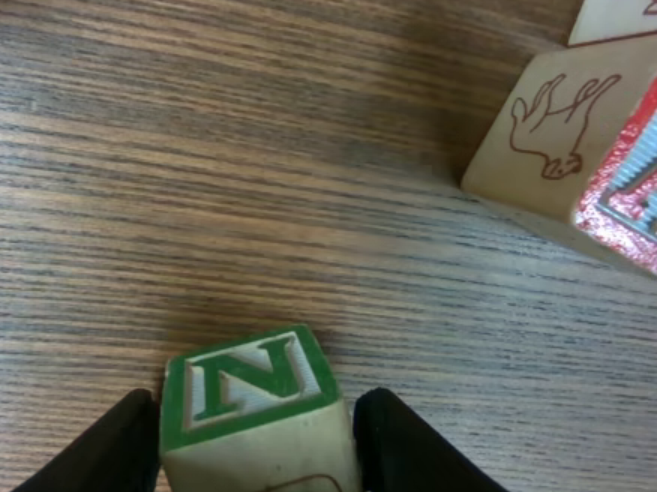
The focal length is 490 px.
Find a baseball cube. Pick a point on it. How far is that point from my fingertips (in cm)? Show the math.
Where the fingertips would meet: pixel (261, 415), depth ~ 9.5 cm
Baseball cube: pixel (255, 420), depth ~ 7.4 cm
Forward = object depth - fingertip depth = 7.4 - 9.5 = -2.1 cm
Right of the fingertips ~ -0.1 cm
Down from the fingertips ~ -0.7 cm
Total distance = sqrt(forward**2 + right**2 + down**2) = sqrt((-2.1)**2 + (-0.1)**2 + (-0.7)**2) = 2.2 cm
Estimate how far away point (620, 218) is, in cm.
7.3
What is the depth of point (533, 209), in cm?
7.8
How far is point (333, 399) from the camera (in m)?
0.075
